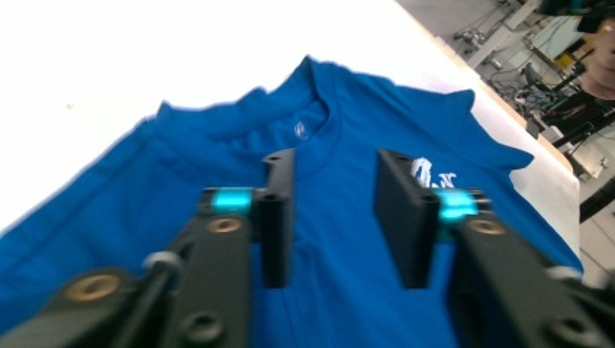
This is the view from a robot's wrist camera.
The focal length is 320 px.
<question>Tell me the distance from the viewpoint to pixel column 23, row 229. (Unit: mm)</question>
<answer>108 millimeters.</answer>
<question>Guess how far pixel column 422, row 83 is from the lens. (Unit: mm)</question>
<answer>345 millimeters.</answer>
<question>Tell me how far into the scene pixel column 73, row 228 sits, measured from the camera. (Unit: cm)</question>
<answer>11.5 centimeters.</answer>
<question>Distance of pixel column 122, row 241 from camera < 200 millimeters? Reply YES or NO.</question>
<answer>YES.</answer>
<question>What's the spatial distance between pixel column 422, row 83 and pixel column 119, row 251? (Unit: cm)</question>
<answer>32.7 centimeters.</answer>
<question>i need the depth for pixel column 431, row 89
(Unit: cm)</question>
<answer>34.7 centimeters.</answer>
